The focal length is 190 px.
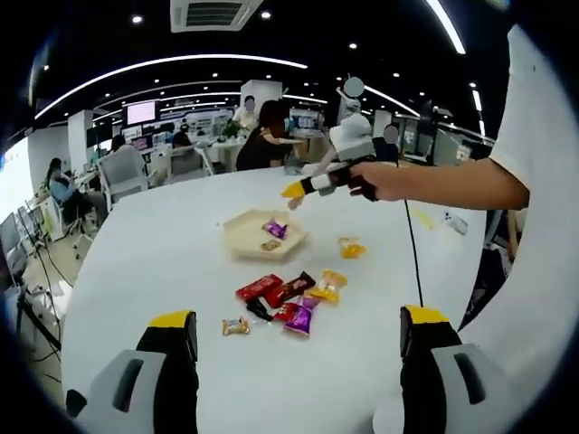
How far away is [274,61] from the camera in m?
3.13

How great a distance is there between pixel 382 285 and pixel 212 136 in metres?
6.31

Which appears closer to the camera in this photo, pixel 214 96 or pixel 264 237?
pixel 264 237

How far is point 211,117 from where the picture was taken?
5.05 metres

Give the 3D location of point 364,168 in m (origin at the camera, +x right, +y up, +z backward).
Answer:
(0.114, 0.088, -0.293)

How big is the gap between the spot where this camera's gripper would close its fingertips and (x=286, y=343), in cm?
17.2

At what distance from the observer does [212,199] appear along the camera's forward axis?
2.283 feet

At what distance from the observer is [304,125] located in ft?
17.60

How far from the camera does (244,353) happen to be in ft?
0.72

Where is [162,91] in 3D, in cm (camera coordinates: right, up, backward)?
(-416.2, 409.5, -386.6)

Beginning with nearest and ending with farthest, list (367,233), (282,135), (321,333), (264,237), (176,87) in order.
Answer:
(321,333), (264,237), (367,233), (282,135), (176,87)

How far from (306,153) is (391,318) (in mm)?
4759

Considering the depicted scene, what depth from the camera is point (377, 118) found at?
4929 mm

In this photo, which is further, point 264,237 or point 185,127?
point 185,127

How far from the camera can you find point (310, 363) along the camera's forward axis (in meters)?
0.21

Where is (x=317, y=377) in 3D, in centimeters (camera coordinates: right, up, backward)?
(2.9, -20.6, -19.2)

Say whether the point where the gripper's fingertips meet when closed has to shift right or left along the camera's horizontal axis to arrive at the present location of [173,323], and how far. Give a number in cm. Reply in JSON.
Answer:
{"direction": "left", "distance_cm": 6.2}

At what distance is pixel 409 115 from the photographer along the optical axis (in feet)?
14.63

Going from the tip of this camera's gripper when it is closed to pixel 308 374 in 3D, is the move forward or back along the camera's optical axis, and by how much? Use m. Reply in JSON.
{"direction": "forward", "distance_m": 0.071}

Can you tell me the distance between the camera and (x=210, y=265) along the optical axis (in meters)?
0.38

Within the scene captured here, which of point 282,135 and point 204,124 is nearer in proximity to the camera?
point 282,135

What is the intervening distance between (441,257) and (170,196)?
1.04 meters

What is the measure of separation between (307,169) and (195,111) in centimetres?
584.5

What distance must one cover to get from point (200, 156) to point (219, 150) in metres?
1.68

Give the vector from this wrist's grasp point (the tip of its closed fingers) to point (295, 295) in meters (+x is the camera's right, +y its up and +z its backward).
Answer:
(0.003, -0.078, -0.197)

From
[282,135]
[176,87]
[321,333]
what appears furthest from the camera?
[176,87]

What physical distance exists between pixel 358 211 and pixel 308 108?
5.84 m
